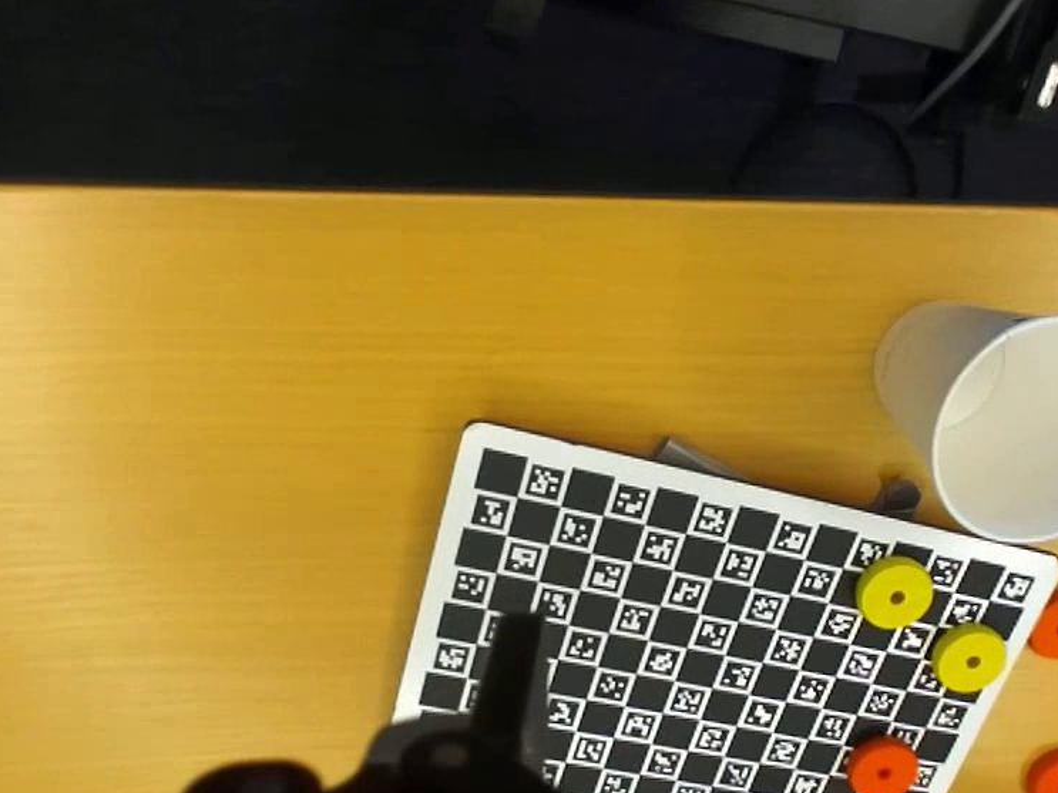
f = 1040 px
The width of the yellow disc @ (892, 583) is 3.6 cm.
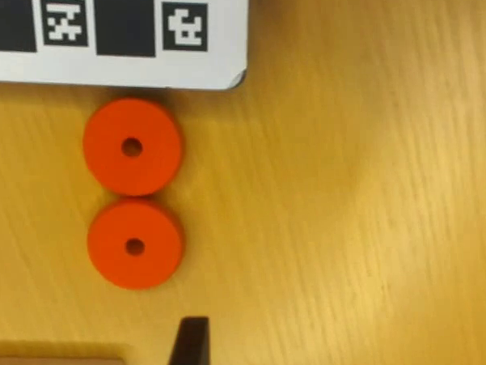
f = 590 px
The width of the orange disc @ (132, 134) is 3.6 cm.
